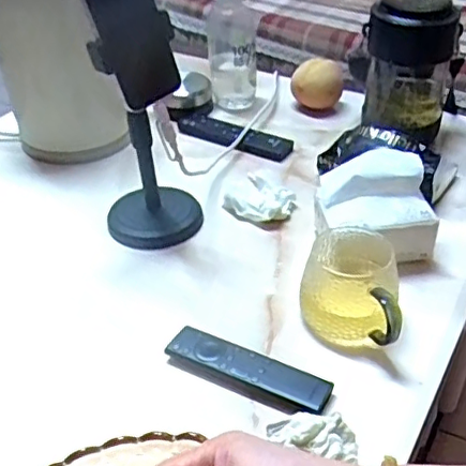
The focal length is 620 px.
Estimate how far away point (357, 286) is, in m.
0.57
